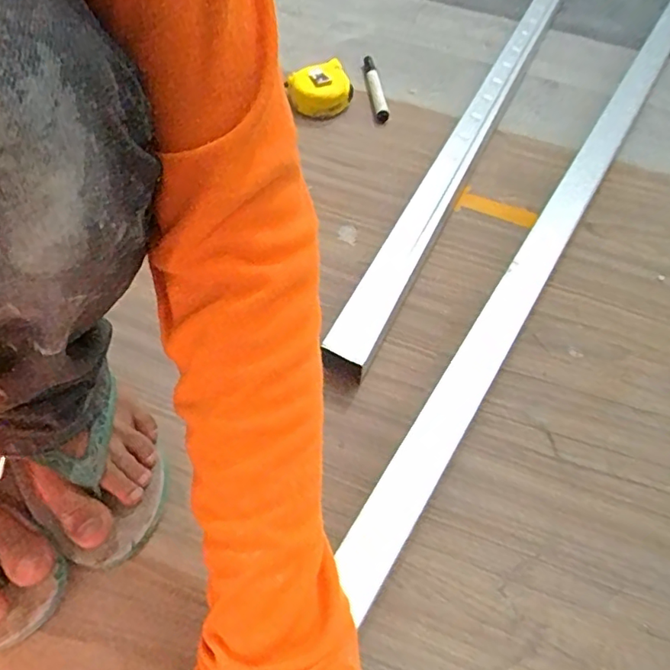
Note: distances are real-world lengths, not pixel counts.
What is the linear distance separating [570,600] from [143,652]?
0.327m

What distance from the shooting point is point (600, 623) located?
43.3 centimetres

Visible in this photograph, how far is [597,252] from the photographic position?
647 millimetres

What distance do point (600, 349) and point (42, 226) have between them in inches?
21.39

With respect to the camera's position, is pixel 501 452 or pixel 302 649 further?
pixel 501 452

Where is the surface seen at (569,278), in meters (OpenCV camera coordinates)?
(0.263, -0.064, 0.624)

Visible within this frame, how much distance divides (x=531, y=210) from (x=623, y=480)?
31.6cm

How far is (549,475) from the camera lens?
0.498 metres

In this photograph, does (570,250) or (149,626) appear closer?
(149,626)

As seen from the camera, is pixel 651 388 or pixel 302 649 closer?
pixel 302 649

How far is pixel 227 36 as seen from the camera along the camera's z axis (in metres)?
0.221

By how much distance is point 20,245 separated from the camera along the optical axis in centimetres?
18.4

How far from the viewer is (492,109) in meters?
0.738

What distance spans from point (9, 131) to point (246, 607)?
24.9 cm

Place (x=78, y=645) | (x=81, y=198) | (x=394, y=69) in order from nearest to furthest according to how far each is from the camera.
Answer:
(x=81, y=198)
(x=78, y=645)
(x=394, y=69)

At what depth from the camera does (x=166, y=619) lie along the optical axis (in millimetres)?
422

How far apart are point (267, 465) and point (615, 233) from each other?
0.560 metres

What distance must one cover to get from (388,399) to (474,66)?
595mm

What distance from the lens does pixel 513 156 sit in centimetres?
72.6

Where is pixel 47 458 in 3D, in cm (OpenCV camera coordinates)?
(-21.8, 9.3, 42.5)

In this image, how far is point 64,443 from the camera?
1.412 feet

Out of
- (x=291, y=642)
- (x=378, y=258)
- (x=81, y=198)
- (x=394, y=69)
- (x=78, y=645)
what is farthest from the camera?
(x=394, y=69)

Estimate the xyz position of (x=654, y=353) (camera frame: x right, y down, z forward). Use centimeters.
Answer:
(32.9, 1.9, 57.5)
